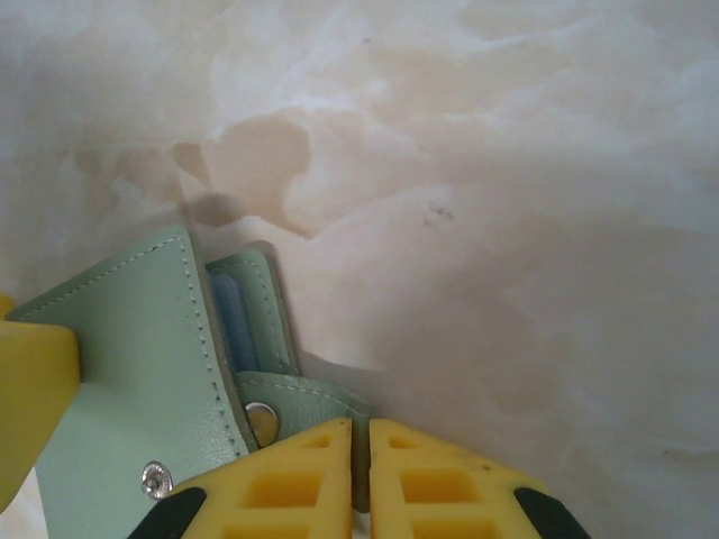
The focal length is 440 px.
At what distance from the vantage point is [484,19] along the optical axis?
0.085 meters

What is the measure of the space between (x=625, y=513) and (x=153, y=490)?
0.318 ft

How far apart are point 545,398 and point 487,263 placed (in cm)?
2.8

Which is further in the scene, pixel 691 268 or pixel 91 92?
pixel 91 92

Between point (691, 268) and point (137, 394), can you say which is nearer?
point (691, 268)

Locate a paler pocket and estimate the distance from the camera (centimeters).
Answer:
[264, 303], 10.3 centimeters

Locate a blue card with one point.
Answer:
(229,320)

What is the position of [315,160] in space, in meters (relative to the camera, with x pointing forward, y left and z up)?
(0.099, 0.010, 0.026)

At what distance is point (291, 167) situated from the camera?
0.334 ft

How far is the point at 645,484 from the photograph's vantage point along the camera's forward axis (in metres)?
0.079

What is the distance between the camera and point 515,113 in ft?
0.275

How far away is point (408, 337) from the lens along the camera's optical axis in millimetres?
93

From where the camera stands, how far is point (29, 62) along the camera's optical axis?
13.2cm

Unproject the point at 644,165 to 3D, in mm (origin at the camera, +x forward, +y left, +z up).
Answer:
(77, -50, 19)

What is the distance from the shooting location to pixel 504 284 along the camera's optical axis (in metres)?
0.086

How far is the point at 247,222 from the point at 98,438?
0.208 feet

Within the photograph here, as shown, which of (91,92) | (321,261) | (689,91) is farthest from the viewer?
(91,92)

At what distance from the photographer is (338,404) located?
0.097 metres
